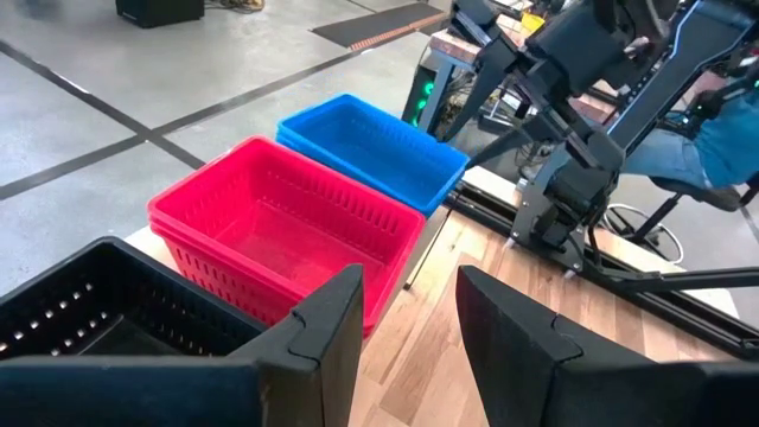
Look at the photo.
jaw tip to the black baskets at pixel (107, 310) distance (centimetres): 22
